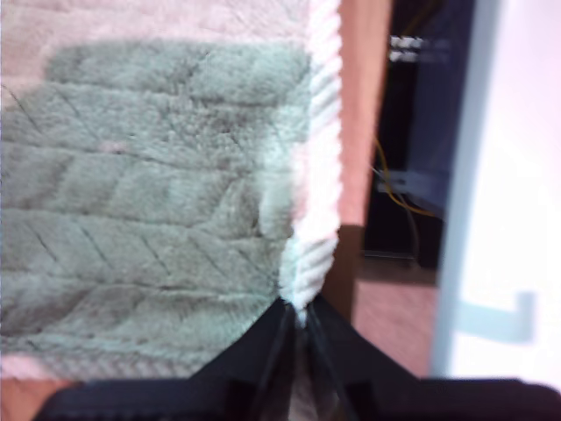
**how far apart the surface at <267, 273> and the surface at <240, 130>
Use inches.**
1.8 inches

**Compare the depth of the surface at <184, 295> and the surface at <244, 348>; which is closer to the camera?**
the surface at <244, 348>

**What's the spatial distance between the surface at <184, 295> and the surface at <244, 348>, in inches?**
1.8 inches

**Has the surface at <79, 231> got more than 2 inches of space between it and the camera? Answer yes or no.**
yes

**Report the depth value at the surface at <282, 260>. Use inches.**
5.1 inches

